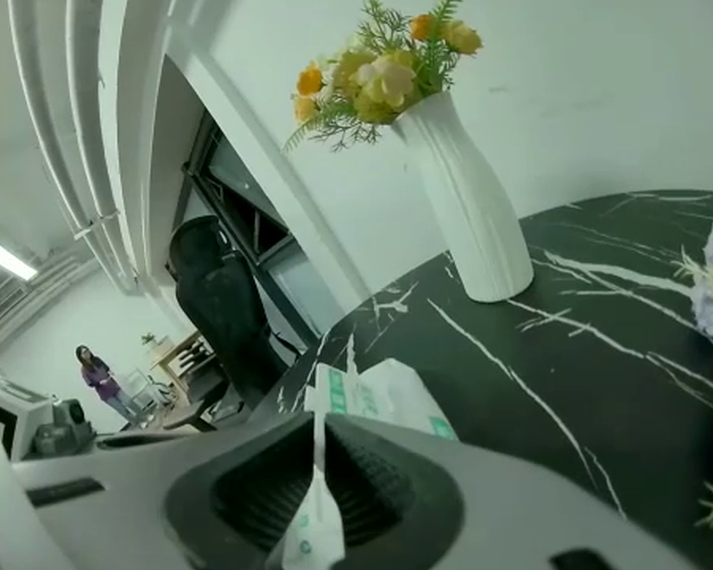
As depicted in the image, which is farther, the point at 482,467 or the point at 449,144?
the point at 449,144

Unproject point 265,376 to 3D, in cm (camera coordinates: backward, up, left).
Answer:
(-81.1, -34.1, 33.6)

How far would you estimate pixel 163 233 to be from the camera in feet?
6.702

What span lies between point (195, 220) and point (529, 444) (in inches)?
36.77

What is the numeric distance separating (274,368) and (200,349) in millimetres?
1389

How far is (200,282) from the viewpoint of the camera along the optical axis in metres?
0.650

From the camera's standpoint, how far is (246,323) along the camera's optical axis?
845 mm

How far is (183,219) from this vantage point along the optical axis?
77.15 inches

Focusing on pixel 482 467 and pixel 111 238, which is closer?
pixel 482 467

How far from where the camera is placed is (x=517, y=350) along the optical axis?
0.662 ft

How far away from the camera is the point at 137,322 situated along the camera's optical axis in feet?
9.428

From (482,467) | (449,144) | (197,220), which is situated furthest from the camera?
(197,220)

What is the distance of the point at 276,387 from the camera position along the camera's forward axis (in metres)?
0.380

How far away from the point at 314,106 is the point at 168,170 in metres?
1.614

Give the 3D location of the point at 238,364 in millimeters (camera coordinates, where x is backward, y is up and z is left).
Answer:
(-729, -274, 401)

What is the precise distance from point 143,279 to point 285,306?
325.5cm

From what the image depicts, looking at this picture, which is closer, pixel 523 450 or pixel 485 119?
pixel 523 450

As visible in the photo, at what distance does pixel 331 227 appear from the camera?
2.375ft

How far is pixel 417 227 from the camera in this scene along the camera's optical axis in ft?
1.895

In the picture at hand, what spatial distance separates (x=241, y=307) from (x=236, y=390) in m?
0.314

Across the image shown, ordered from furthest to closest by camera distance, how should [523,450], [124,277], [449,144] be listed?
[124,277]
[449,144]
[523,450]

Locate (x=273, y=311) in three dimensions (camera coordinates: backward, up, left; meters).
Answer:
(-1.748, -0.199, 0.636)

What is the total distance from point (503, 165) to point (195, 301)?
830 mm
